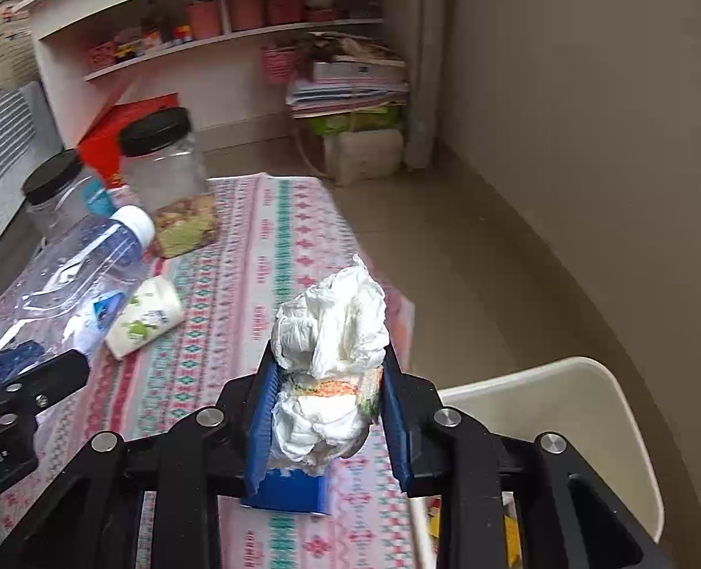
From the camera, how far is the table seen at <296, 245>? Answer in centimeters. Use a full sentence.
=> The estimated depth of the table seen at <296, 245> from the camera is 41.2 centimeters.
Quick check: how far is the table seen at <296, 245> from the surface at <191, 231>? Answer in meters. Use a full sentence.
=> The distance from the table seen at <296, 245> to the surface at <191, 231> is 0.133 meters.
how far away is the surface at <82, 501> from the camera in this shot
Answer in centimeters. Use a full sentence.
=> The camera sees the surface at <82, 501> at a depth of 4.6 centimeters.
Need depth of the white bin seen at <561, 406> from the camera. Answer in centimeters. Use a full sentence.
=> Looking through the camera, the white bin seen at <561, 406> is about 32.5 centimeters away.
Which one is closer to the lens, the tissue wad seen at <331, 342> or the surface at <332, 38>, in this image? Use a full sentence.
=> The tissue wad seen at <331, 342> and the surface at <332, 38> differ in depth, and the closer of them is the tissue wad seen at <331, 342>.
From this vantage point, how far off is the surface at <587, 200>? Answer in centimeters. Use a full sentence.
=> The estimated depth of the surface at <587, 200> from the camera is 53.0 centimeters.
